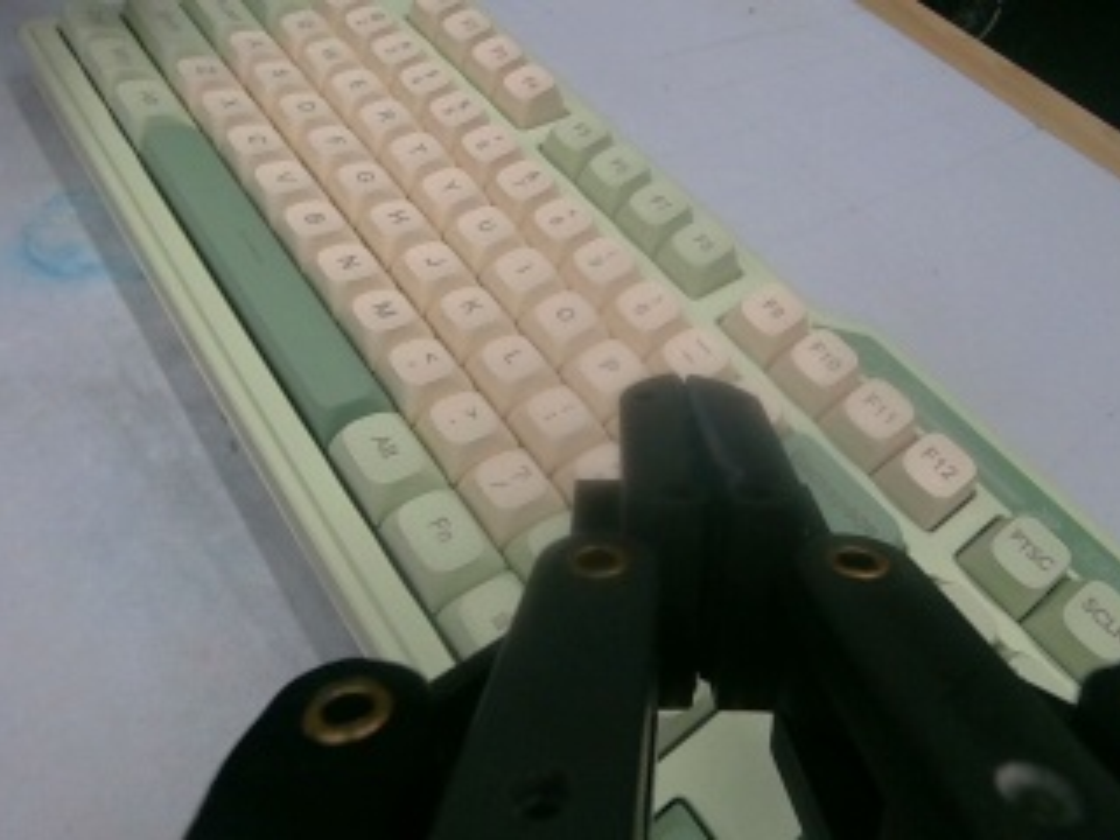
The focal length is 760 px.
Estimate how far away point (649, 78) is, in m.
0.333
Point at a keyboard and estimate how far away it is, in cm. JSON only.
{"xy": [435, 264], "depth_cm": 19.6}
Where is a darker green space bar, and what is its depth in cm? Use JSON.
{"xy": [330, 390], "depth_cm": 16.9}
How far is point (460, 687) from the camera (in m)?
0.066
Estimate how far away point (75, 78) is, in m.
0.227
